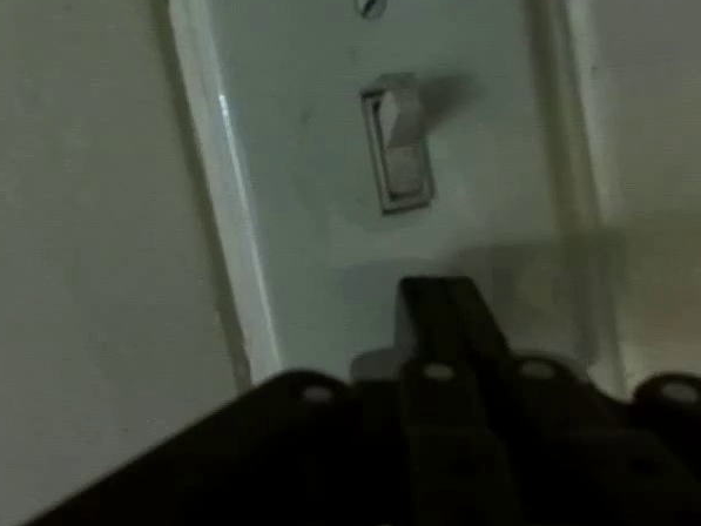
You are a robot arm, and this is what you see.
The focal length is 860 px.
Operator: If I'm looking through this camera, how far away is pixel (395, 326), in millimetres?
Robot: About 165 mm
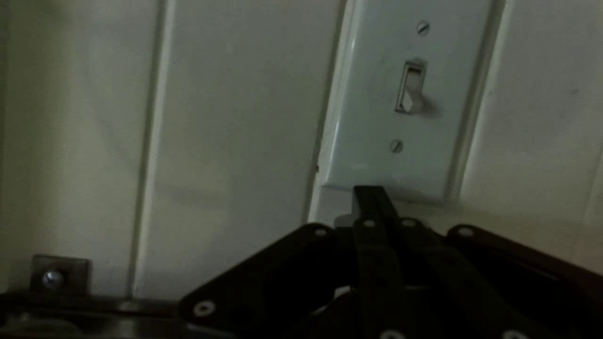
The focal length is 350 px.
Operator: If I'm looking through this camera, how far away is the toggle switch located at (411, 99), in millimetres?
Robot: About 175 mm
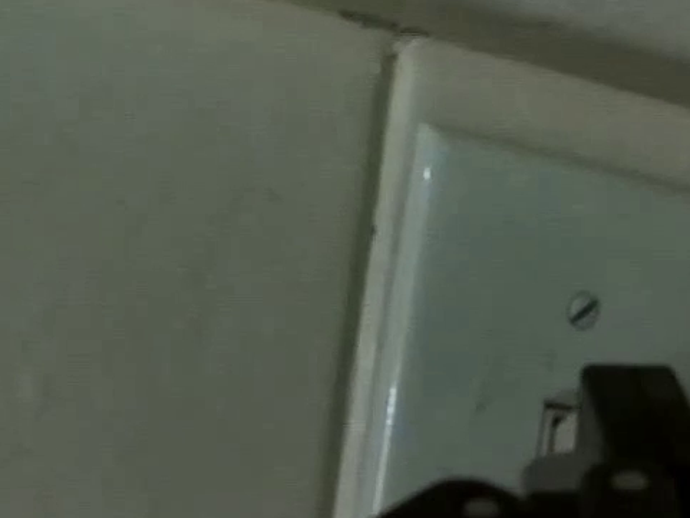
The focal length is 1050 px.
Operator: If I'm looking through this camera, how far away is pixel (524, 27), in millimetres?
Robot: About 181 mm
